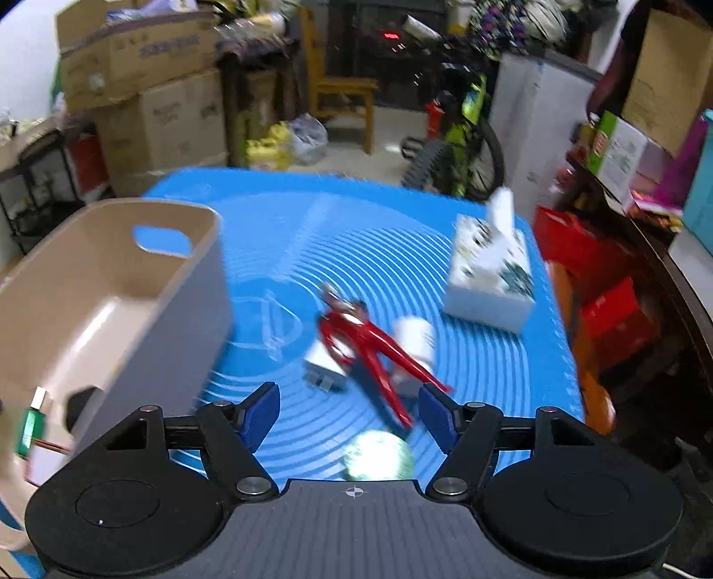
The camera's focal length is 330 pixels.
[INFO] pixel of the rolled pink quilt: No rolled pink quilt visible
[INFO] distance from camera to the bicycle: 81cm
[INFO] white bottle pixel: (414, 345)
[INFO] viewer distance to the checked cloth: No checked cloth in view
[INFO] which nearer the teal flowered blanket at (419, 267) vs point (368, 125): Teal flowered blanket not visible
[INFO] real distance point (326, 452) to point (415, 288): 21cm
